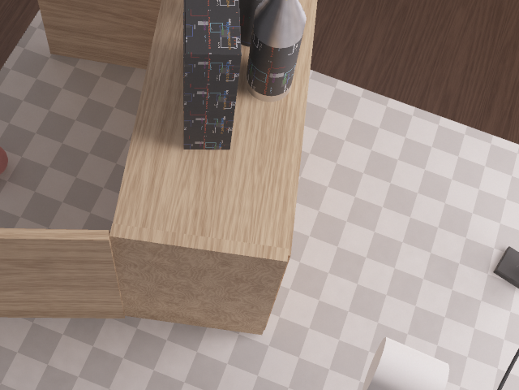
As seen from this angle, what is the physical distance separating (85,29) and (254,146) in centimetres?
50.6

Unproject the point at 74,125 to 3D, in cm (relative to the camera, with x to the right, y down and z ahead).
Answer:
(-33.2, -12.4, 140.3)

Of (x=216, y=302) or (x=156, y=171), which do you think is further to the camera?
(x=216, y=302)

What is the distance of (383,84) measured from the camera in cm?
263.9

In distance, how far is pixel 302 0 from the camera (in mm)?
1162

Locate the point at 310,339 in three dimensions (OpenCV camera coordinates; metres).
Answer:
(0.082, 0.233, 1.271)

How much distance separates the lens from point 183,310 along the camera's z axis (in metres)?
1.20

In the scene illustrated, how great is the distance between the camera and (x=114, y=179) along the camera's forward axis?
136.4 centimetres

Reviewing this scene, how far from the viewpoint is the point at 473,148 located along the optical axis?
4.795 ft

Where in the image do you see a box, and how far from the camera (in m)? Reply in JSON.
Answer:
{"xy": [210, 71], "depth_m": 0.876}

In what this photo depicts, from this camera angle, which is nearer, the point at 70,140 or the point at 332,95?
the point at 70,140

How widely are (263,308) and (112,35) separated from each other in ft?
1.88

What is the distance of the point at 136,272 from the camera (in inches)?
42.25

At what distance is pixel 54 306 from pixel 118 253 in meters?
0.24

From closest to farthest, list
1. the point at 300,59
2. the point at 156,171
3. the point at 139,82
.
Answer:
the point at 156,171 < the point at 300,59 < the point at 139,82

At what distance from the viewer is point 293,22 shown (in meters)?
0.94

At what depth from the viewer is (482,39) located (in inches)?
108.79

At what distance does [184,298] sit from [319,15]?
71.05 inches
